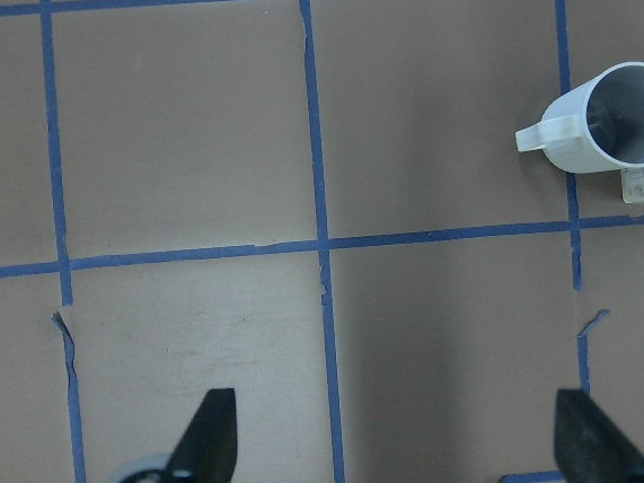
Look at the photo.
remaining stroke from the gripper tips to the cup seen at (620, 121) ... 33.2 centimetres
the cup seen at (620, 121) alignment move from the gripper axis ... 23.6 centimetres right; 10.8 centimetres up
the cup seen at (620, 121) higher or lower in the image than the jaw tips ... higher
